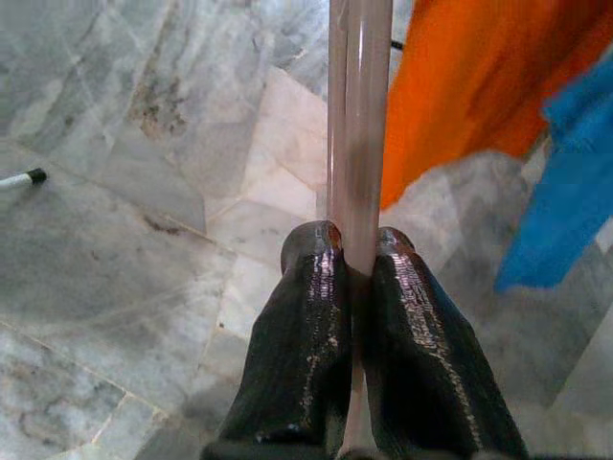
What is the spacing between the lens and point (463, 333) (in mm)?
63

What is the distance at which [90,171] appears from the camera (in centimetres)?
86.4

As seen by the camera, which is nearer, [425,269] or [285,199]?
[425,269]

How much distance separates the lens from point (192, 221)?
83.2 centimetres

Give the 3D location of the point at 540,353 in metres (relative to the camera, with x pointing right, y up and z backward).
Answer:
(0.491, -0.262, -0.818)

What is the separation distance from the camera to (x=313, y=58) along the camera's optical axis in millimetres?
1046

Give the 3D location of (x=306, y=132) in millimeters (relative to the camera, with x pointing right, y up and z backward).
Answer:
(3, 227, -942)

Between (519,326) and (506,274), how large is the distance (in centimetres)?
13.8

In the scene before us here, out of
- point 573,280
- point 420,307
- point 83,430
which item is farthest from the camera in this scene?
point 573,280

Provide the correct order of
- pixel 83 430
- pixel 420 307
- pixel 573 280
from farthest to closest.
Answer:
1. pixel 573 280
2. pixel 83 430
3. pixel 420 307

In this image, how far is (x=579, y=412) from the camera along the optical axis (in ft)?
2.598

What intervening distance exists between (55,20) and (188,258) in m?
0.779

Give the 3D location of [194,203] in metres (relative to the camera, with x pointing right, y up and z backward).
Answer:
(-0.239, 0.051, -0.848)

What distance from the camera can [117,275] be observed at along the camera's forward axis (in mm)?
780

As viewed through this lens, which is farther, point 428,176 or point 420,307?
point 428,176

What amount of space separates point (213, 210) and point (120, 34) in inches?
22.99

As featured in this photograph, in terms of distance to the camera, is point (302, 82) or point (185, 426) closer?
point (185, 426)

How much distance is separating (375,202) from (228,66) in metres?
1.035

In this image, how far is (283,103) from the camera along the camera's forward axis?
3.192ft

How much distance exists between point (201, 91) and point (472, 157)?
685 mm

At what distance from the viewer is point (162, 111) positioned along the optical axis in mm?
937

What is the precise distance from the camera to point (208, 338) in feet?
2.445

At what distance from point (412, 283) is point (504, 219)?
932mm
